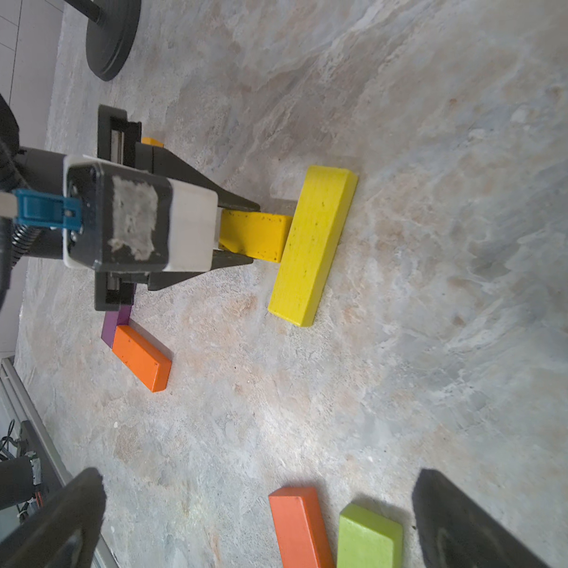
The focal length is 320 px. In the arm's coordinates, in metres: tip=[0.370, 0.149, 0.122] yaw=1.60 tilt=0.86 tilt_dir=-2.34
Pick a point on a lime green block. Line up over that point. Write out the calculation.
Lime green block: pixel (371, 537)
Going straight down, the gripper lands at: (384, 416)
Gap right in the picture ≈ -0.005 m
Gap up in the picture ≈ -0.056 m
Picture right, in the arm's axes = (cos(yaw), sin(yaw)) = (cos(1.60), sin(1.60)) = (-0.029, 1.000)
Picture up, in the arm's axes = (-sin(yaw), cos(yaw)) = (-1.000, -0.029)
Move = gap right × picture right + gap up × picture up = -0.005 × (-0.029, 1.000) + (-0.056) × (-1.000, -0.029) = (0.056, -0.003) m
New position = tip + move = (0.370, 0.149) + (0.056, -0.003) = (0.426, 0.146) m
Length of the move = √(0.056² + (-0.003)²) = 0.056 m
Lined up already (within 0.02 m)? 0.056 ≥ 0.02, so no
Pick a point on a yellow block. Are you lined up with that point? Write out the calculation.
Yellow block: pixel (330, 184)
Going straight down, the gripper lands at: (384, 416)
Gap right in the picture ≈ -0.020 m
Gap up in the picture ≈ 0.127 m
Picture right, in the arm's axes = (cos(yaw), sin(yaw)) = (cos(1.60), sin(1.60)) = (-0.029, 1.000)
Picture up, in the arm's axes = (-sin(yaw), cos(yaw)) = (-1.000, -0.029)
Move = gap right × picture right + gap up × picture up = -0.020 × (-0.029, 1.000) + 0.127 × (-1.000, -0.029) = (-0.126, -0.024) m
New position = tip + move = (0.370, 0.149) + (-0.126, -0.024) = (0.244, 0.125) m
Length of the move = √((-0.126)² + (-0.024)²) = 0.128 m
Lined up (within 0.02 m)? 0.128 ≥ 0.02, so no
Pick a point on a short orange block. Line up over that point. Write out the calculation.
Short orange block: pixel (146, 361)
Going straight down, the gripper lands at: (384, 416)
Gap right in the picture ≈ -0.221 m
Gap up in the picture ≈ 0.018 m
Picture right, in the arm's axes = (cos(yaw), sin(yaw)) = (cos(1.60), sin(1.60)) = (-0.029, 1.000)
Picture up, in the arm's axes = (-sin(yaw), cos(yaw)) = (-1.000, -0.029)
Move = gap right × picture right + gap up × picture up = -0.221 × (-0.029, 1.000) + 0.018 × (-1.000, -0.029) = (-0.012, -0.222) m
New position = tip + move = (0.370, 0.149) + (-0.012, -0.222) = (0.358, -0.073) m
Length of the move = √((-0.012)² + (-0.222)²) = 0.222 m
Lined up already (within 0.02 m)? 0.222 ≥ 0.02, so no
